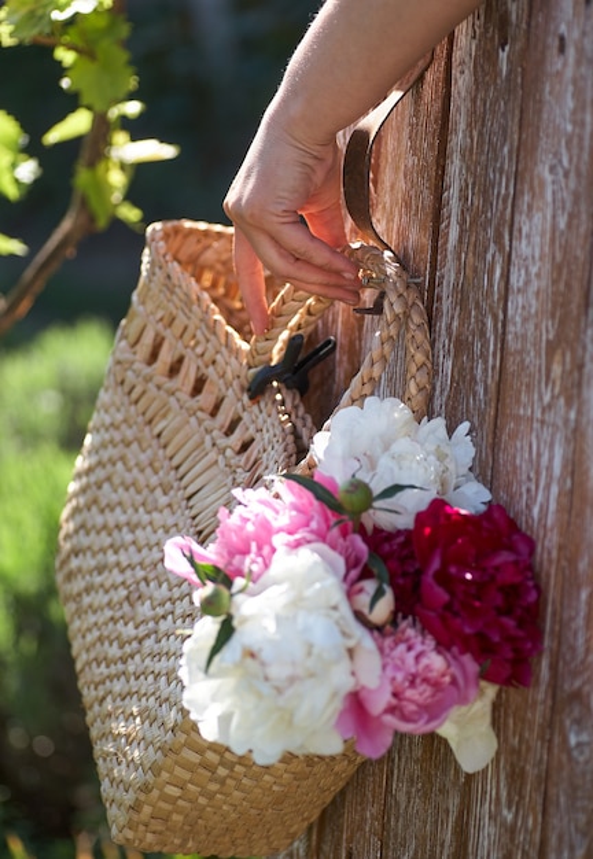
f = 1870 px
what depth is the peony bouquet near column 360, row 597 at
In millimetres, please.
Roughly 1168 millimetres.
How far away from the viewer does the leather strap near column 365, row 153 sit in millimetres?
About 1387 millimetres from the camera.
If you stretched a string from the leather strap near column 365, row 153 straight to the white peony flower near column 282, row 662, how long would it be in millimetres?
Straight line: 439 millimetres.
